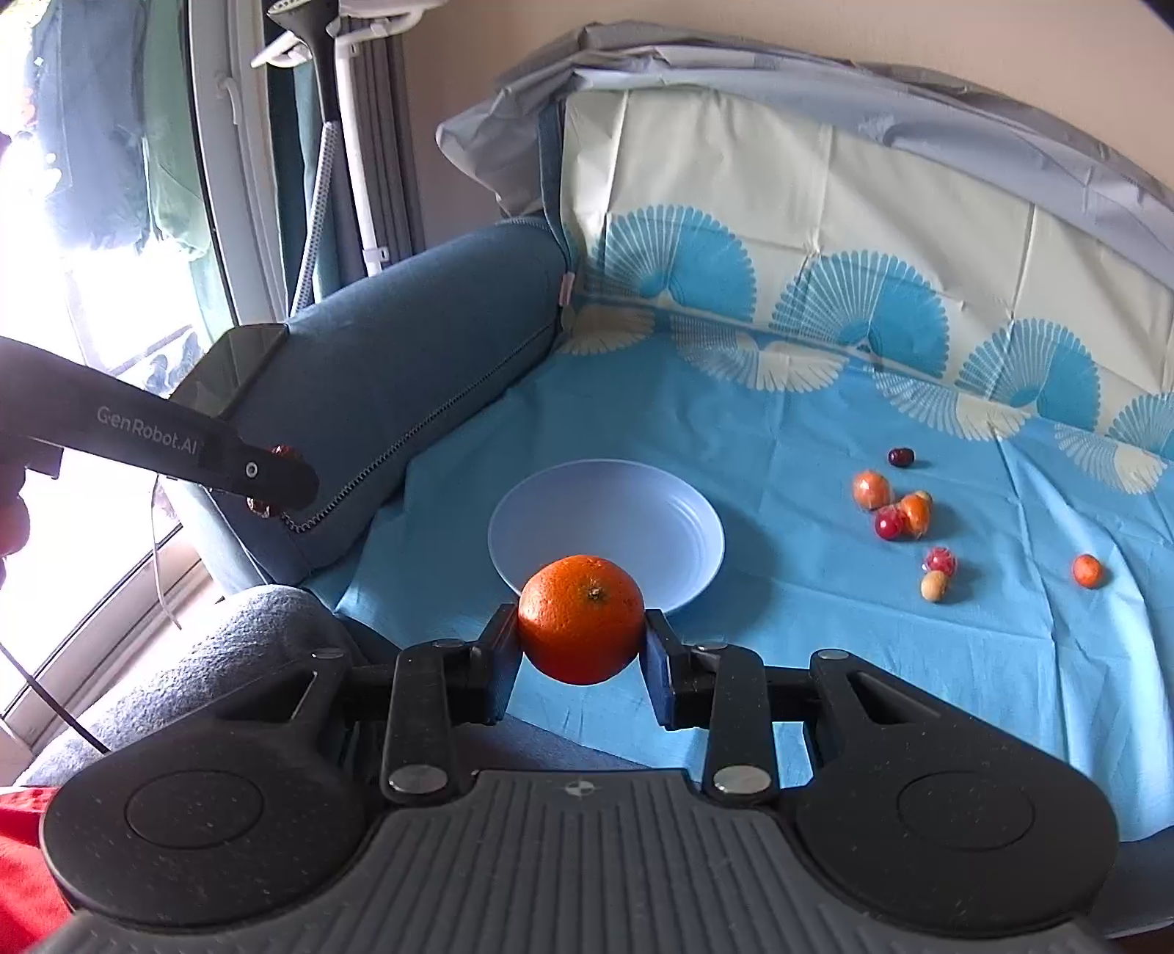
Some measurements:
To fit around the orange fruit at (580,610), the fingers should spread 3.1cm.
The depth at the dark phone at (221,376) is 40.2cm.
The vector from the orange fruit at (580,610) to the dark phone at (221,376) has a length of 44.0cm.
In the depth comparison of the orange fruit at (580,610) and the plate, the closer one is the orange fruit.
